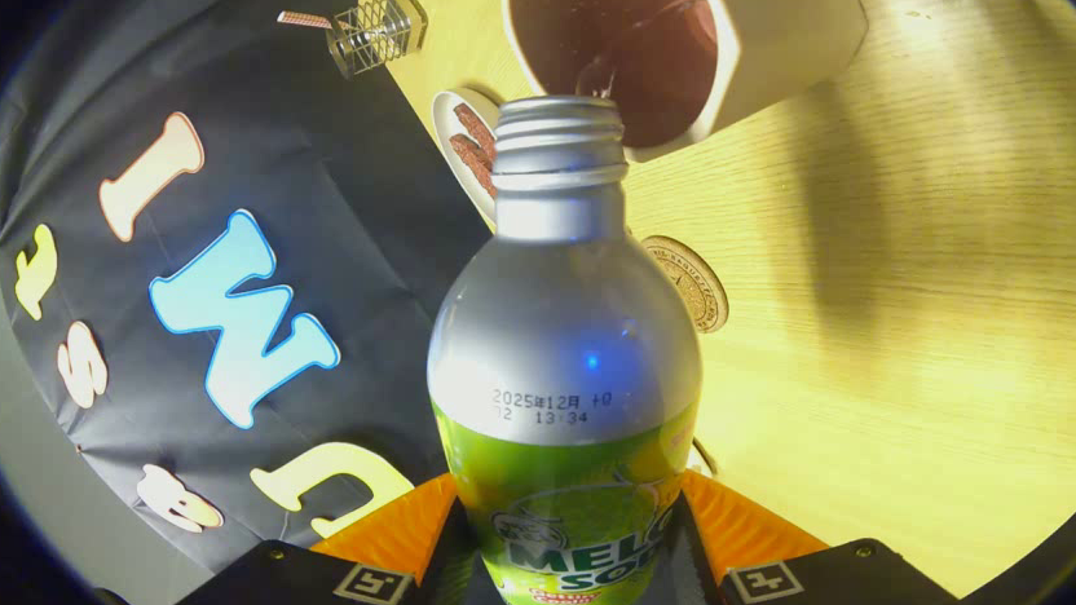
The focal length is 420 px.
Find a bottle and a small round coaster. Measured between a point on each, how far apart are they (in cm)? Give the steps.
Bottle: at (563, 350), depth ≈ 7.7 cm
Small round coaster: at (683, 266), depth ≈ 34.1 cm
Difference across the image ≈ 10.3 cm
Depth difference = 34.1 - 7.7 = 26.4 cm
Straight-line distance = √(difference across the image² + depth difference²) = √(10.3² + 26.4²) = 28.3 cm
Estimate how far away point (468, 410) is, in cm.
8.3
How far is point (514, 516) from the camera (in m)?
0.09
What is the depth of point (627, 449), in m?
0.08
